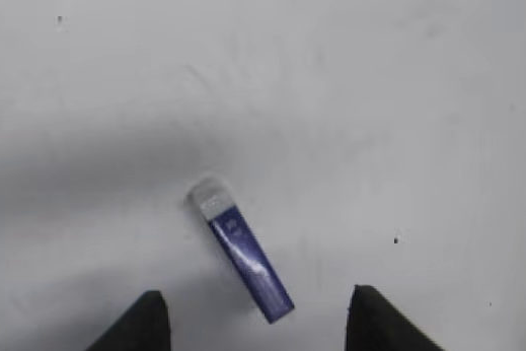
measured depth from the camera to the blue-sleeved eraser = 16.2 centimetres
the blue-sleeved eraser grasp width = 1.1 centimetres
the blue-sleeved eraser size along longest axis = 5.4 centimetres
